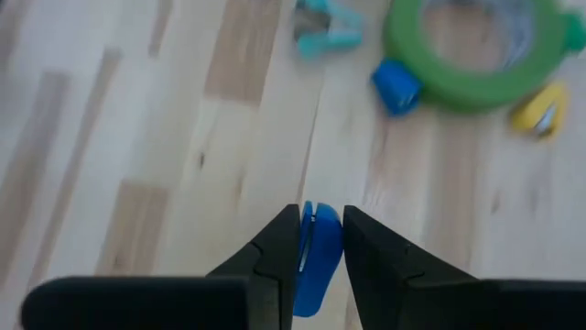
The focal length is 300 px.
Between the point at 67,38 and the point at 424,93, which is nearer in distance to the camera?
the point at 424,93

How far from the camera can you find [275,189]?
0.708 feet

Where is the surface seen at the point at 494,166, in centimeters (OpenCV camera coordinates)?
(14.6, -0.1, 21.6)

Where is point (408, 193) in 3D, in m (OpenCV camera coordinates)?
(0.082, 0.019, 0.214)

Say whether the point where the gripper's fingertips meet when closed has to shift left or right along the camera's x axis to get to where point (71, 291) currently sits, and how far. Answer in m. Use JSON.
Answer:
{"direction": "left", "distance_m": 0.037}

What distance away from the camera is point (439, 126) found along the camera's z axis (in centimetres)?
22.2

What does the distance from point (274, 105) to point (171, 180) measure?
94mm

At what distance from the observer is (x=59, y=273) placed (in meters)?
0.207

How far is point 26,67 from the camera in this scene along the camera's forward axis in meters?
0.236

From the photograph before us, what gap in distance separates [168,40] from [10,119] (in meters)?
0.135

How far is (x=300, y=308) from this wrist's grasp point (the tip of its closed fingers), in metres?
0.035

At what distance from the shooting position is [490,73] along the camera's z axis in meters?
0.203

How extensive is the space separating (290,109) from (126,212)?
141mm

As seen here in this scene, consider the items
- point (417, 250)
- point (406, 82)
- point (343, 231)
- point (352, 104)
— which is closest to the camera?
point (417, 250)

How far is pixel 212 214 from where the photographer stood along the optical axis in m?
0.213

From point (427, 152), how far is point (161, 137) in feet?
0.650

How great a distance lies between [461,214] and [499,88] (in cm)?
9.0

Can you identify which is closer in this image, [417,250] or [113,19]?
[417,250]

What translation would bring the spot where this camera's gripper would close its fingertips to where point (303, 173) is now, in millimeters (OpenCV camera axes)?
(-4, -14, 108)

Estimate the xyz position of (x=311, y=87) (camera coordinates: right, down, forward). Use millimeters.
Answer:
(13, -61, 229)

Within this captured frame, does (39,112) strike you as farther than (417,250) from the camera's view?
Yes

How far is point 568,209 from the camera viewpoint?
21.0 centimetres

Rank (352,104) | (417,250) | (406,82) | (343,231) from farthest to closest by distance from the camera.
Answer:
(352,104) → (406,82) → (343,231) → (417,250)

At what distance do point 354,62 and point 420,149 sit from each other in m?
0.084

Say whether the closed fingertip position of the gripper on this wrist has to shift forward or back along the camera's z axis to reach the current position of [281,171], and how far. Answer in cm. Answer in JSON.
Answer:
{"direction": "forward", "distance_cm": 10.9}

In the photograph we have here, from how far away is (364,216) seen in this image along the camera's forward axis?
96 mm

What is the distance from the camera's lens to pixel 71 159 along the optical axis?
0.728 feet
